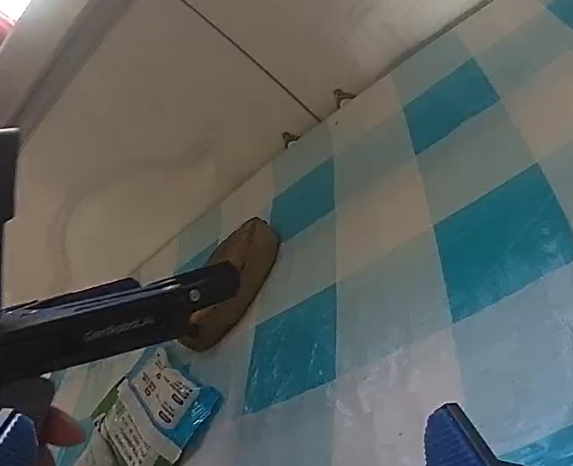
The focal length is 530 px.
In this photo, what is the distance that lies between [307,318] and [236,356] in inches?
1.99

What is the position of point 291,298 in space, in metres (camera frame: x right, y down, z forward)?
(0.003, 0.034, 0.275)

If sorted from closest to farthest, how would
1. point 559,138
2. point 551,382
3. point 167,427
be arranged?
point 551,382 < point 559,138 < point 167,427

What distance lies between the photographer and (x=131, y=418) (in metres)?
0.291

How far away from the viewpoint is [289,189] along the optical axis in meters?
0.358

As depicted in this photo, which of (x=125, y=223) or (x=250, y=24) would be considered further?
(x=125, y=223)

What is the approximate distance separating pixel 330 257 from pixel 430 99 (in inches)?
4.41

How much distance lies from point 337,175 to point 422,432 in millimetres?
186

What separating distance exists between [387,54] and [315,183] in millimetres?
112

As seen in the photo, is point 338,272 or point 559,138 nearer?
point 559,138

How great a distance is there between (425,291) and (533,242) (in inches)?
1.93

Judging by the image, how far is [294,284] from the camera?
0.283m

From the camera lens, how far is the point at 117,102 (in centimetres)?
38.5

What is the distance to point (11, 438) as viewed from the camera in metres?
0.094

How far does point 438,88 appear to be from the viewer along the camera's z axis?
0.971 feet

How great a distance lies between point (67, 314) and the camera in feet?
0.597

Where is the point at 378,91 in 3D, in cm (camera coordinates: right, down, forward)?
(6.3, -9.5, 34.6)

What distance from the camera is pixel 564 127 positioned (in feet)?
0.663

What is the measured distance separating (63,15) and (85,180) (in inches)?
6.19

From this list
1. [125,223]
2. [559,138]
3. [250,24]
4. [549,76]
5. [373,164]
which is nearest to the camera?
[559,138]

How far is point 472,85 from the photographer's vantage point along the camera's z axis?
0.271 metres

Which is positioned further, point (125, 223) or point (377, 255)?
point (125, 223)

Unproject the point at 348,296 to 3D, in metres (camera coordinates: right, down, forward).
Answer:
(0.029, 0.029, 0.243)
